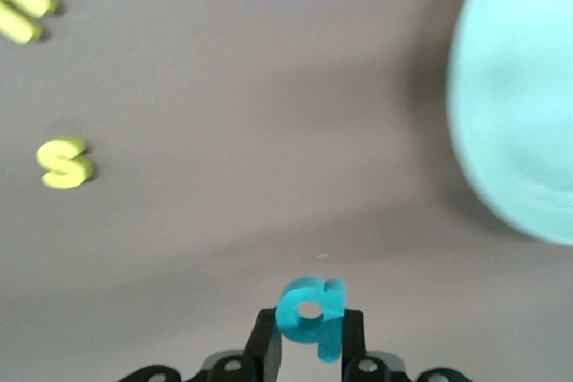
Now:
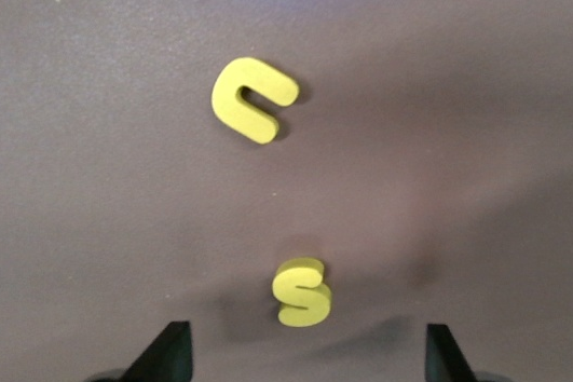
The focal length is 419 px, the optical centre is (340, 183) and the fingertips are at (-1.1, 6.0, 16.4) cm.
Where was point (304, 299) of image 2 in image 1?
[64, 166]
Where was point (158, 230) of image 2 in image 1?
out of view
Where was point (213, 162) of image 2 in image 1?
out of view
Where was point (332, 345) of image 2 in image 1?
[94, 206]
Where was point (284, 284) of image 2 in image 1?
[46, 154]
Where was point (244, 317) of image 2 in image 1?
[18, 179]
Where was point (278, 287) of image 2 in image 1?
[41, 156]
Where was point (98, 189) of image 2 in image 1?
out of view
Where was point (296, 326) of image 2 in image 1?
[57, 187]
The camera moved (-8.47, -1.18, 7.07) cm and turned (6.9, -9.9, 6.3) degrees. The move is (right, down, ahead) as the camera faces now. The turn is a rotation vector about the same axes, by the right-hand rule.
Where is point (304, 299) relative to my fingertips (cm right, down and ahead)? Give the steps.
In image 1: (64, 166)
Lens distortion: small
Corrected for the turn = (64, 166) rotated by (-6.9, 9.9, -6.3) degrees = (159, 240)
Parallax in x = 159 - 304 = -145 px
Pixels from centre = 159 - 340 = -181 px
Depth = (focal length * move right - pixels from centre * move ahead) / parallax = (419 * (-8.47) - (-181) * 7.07) / (-145) = (-3548.93 - (-1279.67)) / (-145) = -2269.26 / (-145) = 15.7 cm
Right of the camera = (x - centre x) * depth / focal length = (304 - 340) * 15.7 / 419 = -1.3 cm
Down from the camera = (y - centre y) * depth / focal length = (299 - 183) * 15.7 / 419 = 4.3 cm
From the fingertips = (right, down, depth) - fingertips = (-1.3, 4.3, 15.7) - (-1.1, 6.0, 16.4) = (-0.2, -1.7, -0.7) cm
Between the fingers? maybe
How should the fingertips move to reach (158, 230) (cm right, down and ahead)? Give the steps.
In image 1: out of view, so can't triangulate
Depth by eye: about 15.4 cm
Right of the camera = (x - centre x) * depth / focal length = (158 - 340) * 15.4 / 419 = -6.7 cm
Down from the camera = (y - centre y) * depth / focal length = (230 - 183) * 15.4 / 419 = 1.7 cm
From the fingertips = (right, down, depth) - fingertips = (-6.7, 1.7, 15.4) - (-1.1, 6.0, 16.4) = (-5.6, -4.3, -1.0) cm
Between the fingers? no
